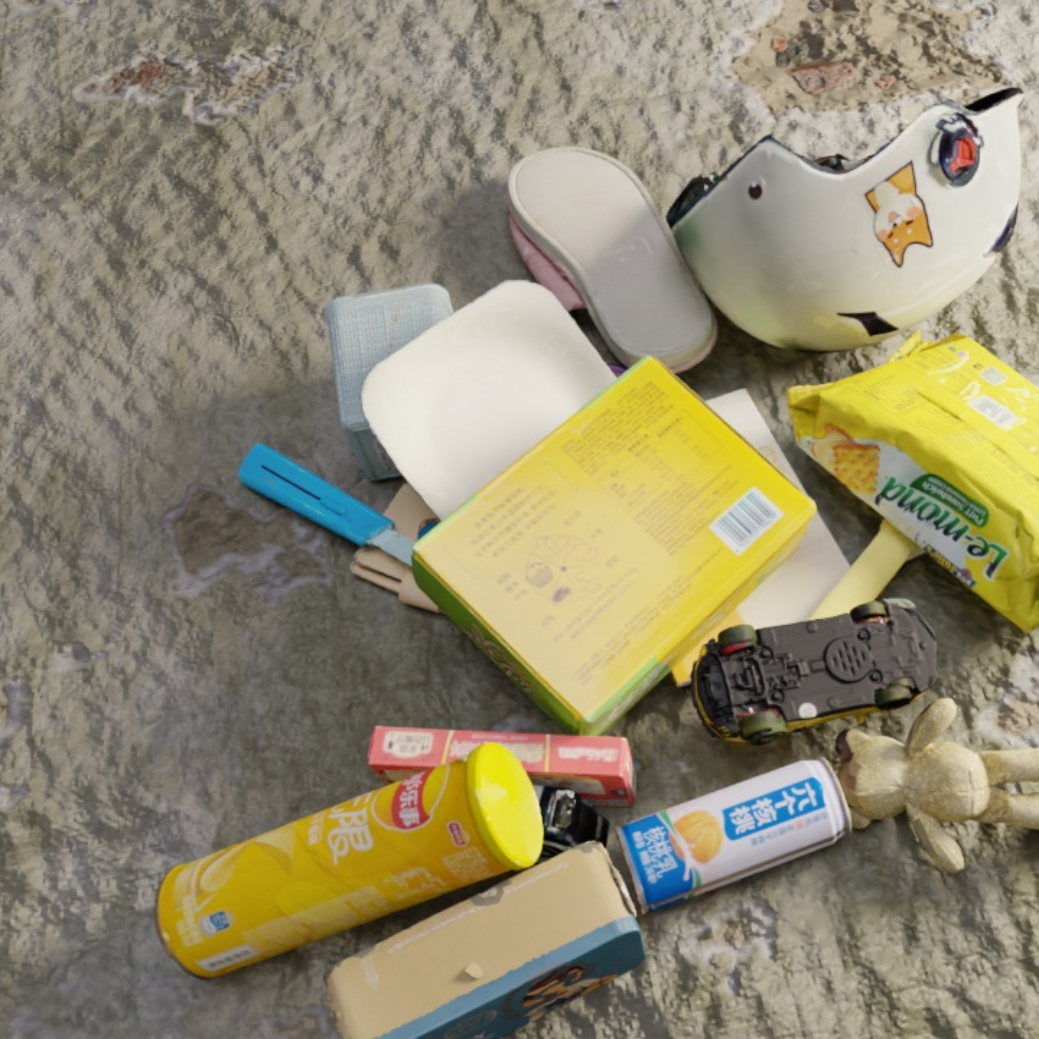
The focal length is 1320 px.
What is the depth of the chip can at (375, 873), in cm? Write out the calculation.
Edge pixels: (157, 927), (534, 795)
True size parallel to the image plane ≈ 22.6 cm
Size in pixels = √((534 − 157)² + (927 − 795)²) = 399 px
Depth = focal length × true size ÷ size in pixels = 1320 × 22.6 ÷ 399 = 74.8 cm
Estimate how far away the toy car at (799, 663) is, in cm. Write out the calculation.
Edge pixels: (691, 693), (937, 649)
True size parallel to the image plane ≈ 15.4 cm
Size in pixels = √((937 − 691)² + (693 − 649)²) = 250 px
Depth = focal length × true size ÷ size in pixels = 1320 × 15.4 ÷ 250 = 81.3 cm
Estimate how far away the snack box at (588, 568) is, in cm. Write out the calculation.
Edge pixels: (493, 663), (733, 430)
True size parallel to the image plane ≈ 21.3 cm
Size in pixels = √((733 − 493)² + (663 − 430)²) = 334 px
Depth = focal length × true size ÷ size in pixels = 1320 × 21.3 ÷ 334 = 84.2 cm
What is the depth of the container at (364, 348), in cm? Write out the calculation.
Edge pixels: (388, 289), (388, 480)
True size parallel to the image plane ≈ 13.9 cm
Size in pixels = 480 − 289 = 191 px
Depth = focal length × true size ÷ size in pixels = 1320 × 13.9 ÷ 191 = 96.1 cm
